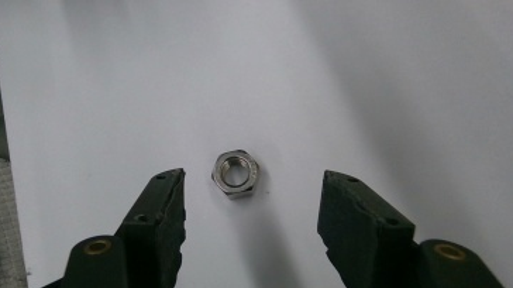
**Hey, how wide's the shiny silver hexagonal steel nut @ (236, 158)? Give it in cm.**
2.3 cm

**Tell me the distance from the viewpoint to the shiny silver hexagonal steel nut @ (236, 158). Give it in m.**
0.150 m

